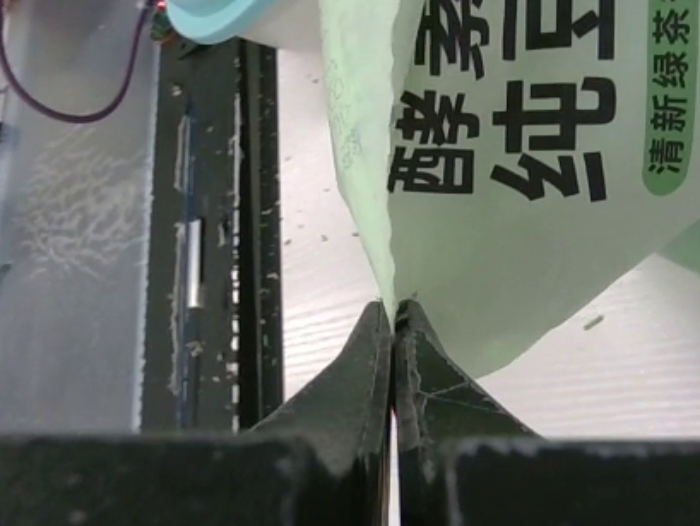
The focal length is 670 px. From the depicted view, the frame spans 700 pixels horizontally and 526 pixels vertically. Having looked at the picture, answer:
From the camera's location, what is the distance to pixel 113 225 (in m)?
0.620

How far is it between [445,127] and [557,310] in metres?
0.051

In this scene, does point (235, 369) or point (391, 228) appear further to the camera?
point (235, 369)

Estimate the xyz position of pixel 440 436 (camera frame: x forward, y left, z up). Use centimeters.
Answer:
(7.8, -1.1, -2.0)

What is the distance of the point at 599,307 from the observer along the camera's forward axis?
0.285 m

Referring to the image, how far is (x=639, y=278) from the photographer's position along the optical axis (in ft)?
0.902

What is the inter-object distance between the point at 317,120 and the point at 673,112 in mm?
330

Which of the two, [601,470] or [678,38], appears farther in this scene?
[678,38]

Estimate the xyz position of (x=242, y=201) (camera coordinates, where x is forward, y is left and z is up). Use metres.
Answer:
(0.497, 0.078, 0.045)

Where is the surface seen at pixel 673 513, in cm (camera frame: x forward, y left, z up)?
(3.1, -1.6, -1.2)

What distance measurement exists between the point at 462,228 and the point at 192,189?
43.5 centimetres

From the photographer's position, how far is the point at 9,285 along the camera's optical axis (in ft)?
2.535

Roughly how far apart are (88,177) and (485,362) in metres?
0.620

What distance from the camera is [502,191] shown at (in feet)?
0.441

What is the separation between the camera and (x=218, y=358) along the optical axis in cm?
47.3

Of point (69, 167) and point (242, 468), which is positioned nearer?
point (242, 468)

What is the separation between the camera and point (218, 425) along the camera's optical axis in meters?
0.458

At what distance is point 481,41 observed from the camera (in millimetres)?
127

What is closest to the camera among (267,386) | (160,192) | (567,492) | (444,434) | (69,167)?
(567,492)

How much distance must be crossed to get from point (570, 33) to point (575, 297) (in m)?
0.057

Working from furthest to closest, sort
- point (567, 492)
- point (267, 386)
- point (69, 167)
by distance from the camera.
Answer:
point (69, 167) → point (267, 386) → point (567, 492)

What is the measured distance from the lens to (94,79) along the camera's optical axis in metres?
0.725

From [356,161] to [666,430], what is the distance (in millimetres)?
200
